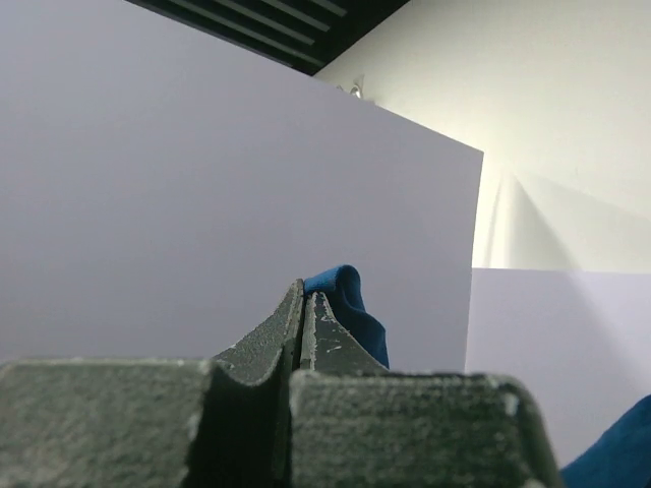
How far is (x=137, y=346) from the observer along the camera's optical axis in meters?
0.695

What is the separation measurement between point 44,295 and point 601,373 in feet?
3.497

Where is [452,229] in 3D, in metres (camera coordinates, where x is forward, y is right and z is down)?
(1.107, 0.356, -0.048)

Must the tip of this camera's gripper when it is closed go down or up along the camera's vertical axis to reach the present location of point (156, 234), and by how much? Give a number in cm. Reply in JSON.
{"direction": "up", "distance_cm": 4.0}

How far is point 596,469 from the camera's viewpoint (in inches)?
14.29

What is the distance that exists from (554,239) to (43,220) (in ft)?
4.238

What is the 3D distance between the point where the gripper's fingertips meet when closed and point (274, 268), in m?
0.697

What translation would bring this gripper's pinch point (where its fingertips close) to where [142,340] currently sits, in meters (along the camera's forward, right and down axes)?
(0.550, -0.314, 0.148)

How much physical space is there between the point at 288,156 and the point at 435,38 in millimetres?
1457

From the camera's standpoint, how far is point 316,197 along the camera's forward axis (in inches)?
35.63

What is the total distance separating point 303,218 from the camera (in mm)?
884

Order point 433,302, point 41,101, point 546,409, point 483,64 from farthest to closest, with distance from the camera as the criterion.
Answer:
point 483,64, point 433,302, point 546,409, point 41,101

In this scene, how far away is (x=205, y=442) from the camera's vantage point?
0.038 meters

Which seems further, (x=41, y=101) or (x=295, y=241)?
(x=295, y=241)

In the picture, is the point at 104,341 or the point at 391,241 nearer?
the point at 104,341

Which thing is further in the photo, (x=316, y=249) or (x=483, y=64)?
(x=483, y=64)

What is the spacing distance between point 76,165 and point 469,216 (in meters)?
0.967

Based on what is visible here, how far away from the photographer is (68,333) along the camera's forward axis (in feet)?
2.109

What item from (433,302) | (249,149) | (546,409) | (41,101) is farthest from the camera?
(433,302)

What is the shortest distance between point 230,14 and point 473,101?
2.237m

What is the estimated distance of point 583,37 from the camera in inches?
50.42

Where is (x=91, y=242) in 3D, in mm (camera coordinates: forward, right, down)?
(679, -401, -7)

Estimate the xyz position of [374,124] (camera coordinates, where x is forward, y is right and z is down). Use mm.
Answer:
(1008, 129, -310)

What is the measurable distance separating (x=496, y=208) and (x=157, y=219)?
1137 millimetres

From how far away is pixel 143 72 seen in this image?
75.0cm

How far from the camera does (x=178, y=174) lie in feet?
2.506

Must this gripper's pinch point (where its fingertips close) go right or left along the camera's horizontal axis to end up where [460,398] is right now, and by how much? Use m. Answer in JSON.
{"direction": "right", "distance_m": 0.017}
